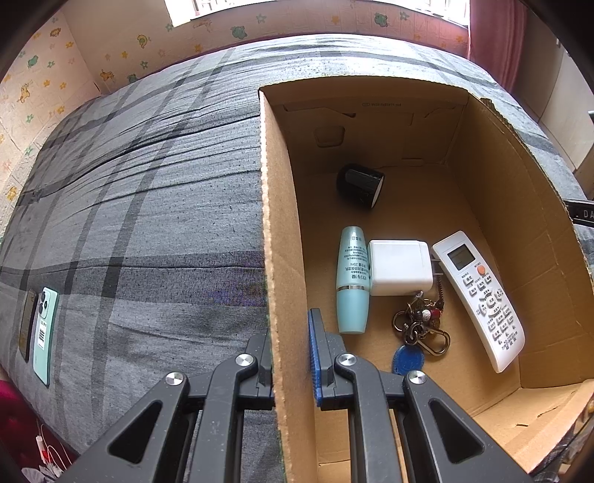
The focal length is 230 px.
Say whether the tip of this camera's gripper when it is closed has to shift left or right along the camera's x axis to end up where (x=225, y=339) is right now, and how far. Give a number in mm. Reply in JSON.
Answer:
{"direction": "left", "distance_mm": 56}

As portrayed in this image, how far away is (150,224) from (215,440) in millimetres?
273

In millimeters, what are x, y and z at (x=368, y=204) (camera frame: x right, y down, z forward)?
(69, -49, 199)

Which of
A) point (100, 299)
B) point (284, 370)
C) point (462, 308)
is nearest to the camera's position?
point (284, 370)

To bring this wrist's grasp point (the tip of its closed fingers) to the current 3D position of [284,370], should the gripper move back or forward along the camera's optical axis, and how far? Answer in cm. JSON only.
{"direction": "back", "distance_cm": 6.2}

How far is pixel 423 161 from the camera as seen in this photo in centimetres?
22.6

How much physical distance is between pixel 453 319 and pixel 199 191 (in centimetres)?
30.3

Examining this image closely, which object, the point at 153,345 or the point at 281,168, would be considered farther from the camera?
the point at 153,345

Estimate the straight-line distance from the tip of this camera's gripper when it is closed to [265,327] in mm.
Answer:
59

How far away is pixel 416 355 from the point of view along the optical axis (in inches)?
5.87

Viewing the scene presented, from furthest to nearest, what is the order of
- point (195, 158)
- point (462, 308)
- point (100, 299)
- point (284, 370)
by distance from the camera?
point (195, 158) → point (100, 299) → point (462, 308) → point (284, 370)

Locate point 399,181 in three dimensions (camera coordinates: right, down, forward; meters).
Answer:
(0.118, -0.083, 0.224)

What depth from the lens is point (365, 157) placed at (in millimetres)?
224

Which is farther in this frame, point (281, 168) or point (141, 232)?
point (141, 232)

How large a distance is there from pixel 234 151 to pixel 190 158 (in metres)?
0.072

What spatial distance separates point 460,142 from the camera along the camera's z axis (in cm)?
18.5

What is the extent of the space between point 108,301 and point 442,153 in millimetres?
440

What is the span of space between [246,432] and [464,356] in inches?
7.59

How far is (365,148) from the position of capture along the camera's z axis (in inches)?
8.41

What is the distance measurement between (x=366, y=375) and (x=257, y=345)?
4.6 centimetres

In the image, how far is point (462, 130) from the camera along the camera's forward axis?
0.173 m

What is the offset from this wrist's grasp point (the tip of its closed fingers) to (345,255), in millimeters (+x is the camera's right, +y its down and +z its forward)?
(41, -36, 43)

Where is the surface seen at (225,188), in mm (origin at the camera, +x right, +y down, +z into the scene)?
(-79, -80, 252)

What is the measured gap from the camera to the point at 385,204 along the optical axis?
8.39 inches

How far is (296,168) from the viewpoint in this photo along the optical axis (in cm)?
23.0

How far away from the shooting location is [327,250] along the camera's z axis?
0.200 m

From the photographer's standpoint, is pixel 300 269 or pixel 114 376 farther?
pixel 114 376
